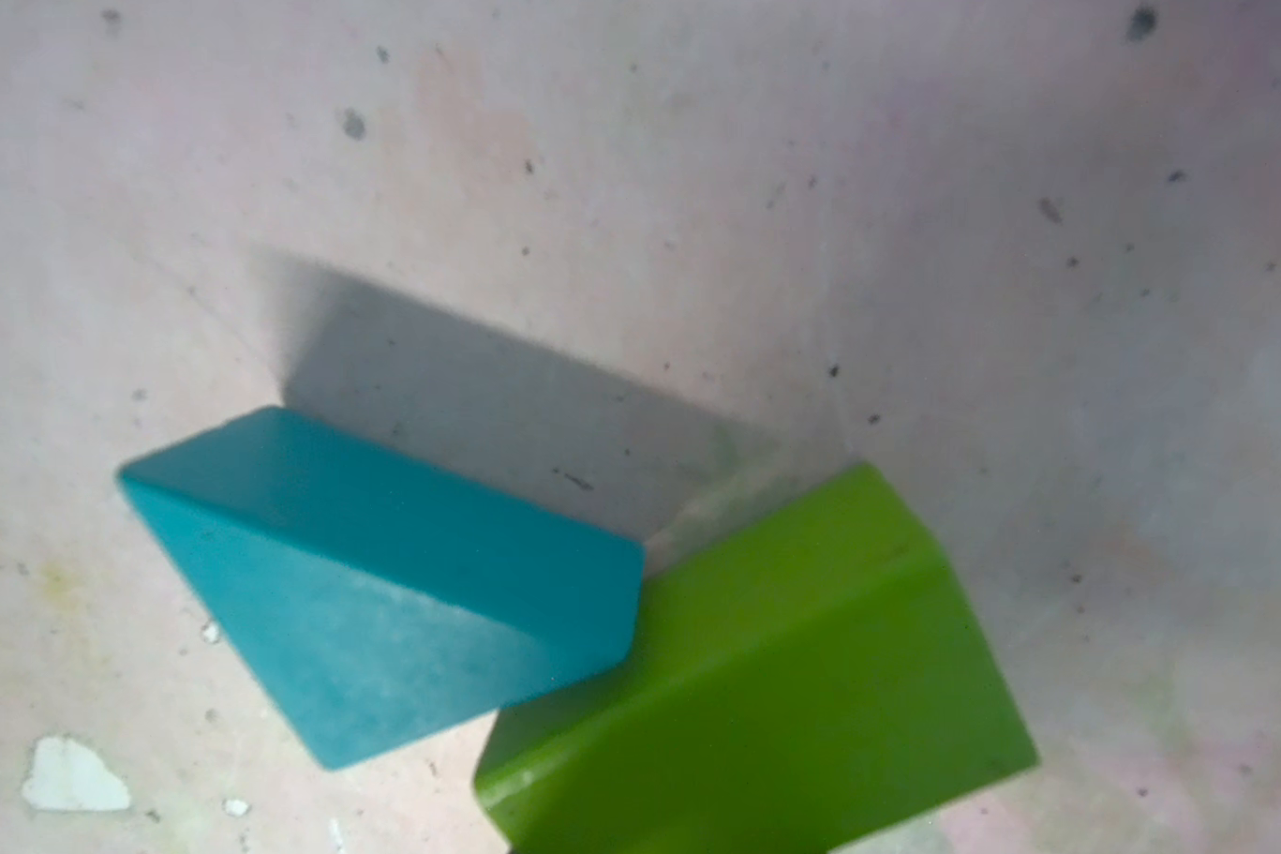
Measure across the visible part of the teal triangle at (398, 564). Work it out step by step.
Actual span ≈ 4.2 cm
Edge pixels: (349, 433), (458, 724)
Span in the image = √((458 − 349)² + (724 − 433)²) = 311 px
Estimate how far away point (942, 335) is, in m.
0.09
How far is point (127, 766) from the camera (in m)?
0.12
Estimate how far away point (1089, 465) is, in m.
0.09
